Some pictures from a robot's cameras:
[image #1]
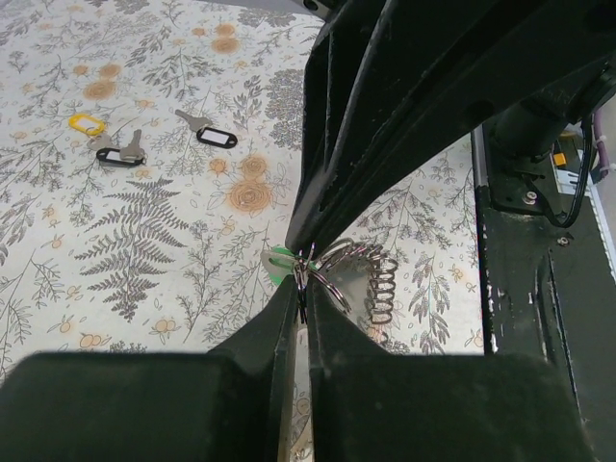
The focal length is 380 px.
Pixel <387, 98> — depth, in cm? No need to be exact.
10 centimeters
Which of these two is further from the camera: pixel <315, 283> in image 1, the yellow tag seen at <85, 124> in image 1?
the yellow tag seen at <85, 124> in image 1
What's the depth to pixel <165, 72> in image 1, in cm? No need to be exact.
49 centimeters
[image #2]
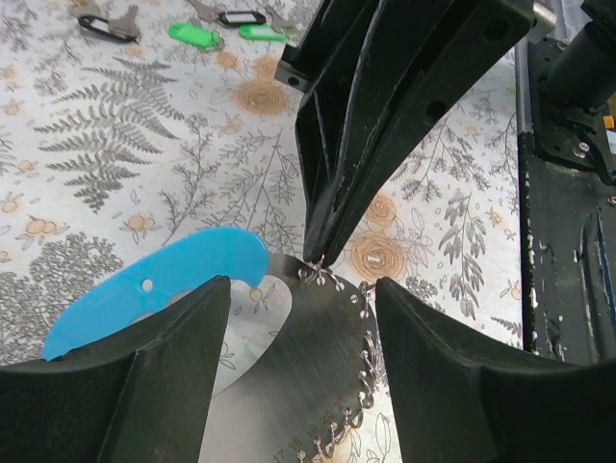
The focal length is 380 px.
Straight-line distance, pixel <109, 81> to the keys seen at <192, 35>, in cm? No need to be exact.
9 centimeters
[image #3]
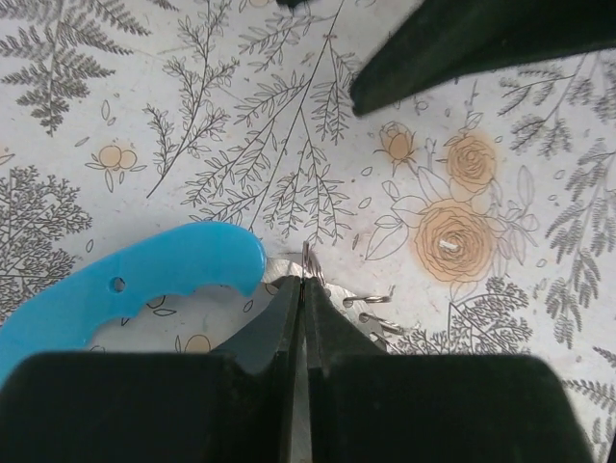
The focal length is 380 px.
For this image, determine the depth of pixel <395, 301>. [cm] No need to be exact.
17 centimeters
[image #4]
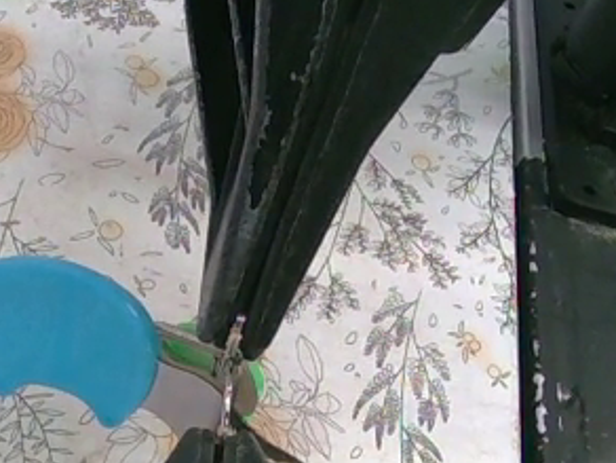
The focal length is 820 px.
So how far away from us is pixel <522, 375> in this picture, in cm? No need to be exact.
33 centimeters
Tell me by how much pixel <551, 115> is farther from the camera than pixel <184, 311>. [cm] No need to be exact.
12 centimeters
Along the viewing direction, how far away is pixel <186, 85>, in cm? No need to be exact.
37 centimeters
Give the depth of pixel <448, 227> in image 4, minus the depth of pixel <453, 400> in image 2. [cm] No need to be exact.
29 centimeters
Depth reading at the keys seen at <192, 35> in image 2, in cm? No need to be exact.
34 centimeters
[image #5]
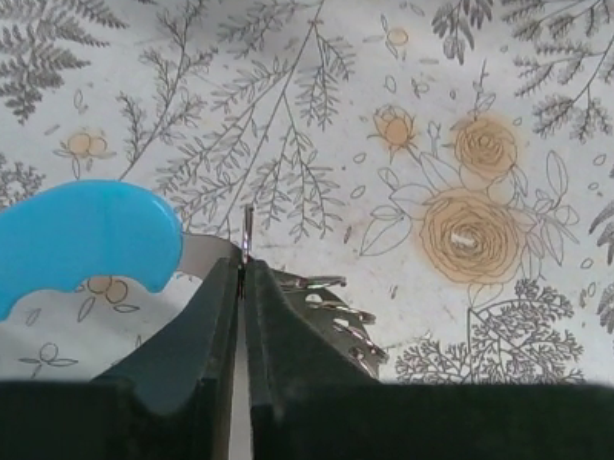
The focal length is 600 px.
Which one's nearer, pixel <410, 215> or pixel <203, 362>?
pixel <203, 362>
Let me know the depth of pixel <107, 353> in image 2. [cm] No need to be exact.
7 centimeters
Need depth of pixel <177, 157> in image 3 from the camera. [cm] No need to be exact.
17 centimeters
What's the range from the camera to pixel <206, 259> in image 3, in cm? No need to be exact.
15 centimeters
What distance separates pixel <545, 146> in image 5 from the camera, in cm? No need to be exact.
26 centimeters
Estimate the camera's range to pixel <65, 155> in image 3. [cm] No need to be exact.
16 centimeters
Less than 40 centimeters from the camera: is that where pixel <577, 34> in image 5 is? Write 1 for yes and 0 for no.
1
